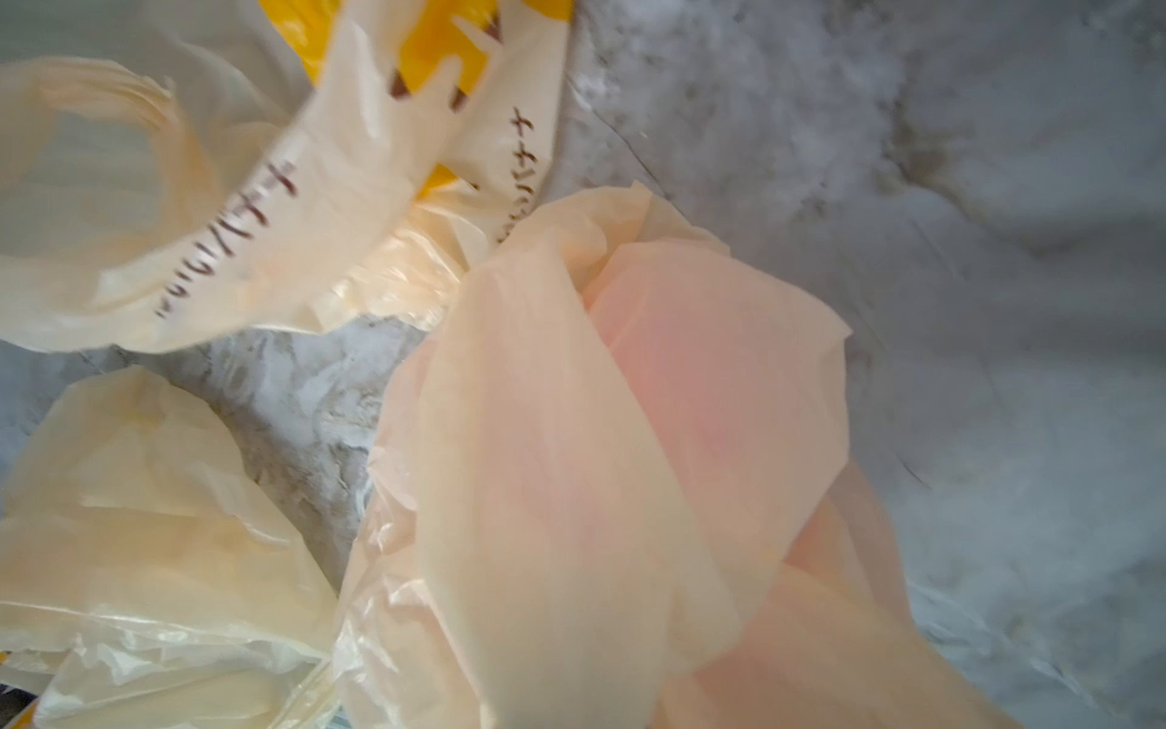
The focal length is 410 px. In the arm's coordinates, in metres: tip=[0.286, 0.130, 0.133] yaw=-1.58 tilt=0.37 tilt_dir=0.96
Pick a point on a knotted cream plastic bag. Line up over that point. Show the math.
Knotted cream plastic bag: at (167, 598)
Where the gripper would land: (650, 410)
Error right in the image ≈ -0.244 m
Error up in the image ≈ -0.101 m
Image right, in the arm's axes = (cos(yaw), sin(yaw)) = (cos(-1.58), sin(-1.58)) = (-0.009, -1.000)
Image up, in the arm's axes = (-sin(yaw), cos(yaw)) = (1.000, -0.009)
Move = error right × image right + error up × image up = -0.244 × (-0.009, -1.000) + (-0.101) × (1.000, -0.009) = (-0.099, 0.245) m
Goal = tip + move = (0.286, 0.130) + (-0.099, 0.245) = (0.187, 0.375) m
Length of the move = √((-0.099)² + 0.245²) = 0.264 m
Lined up before the move (within 0.02 m)? 0.264 ≥ 0.02, so no
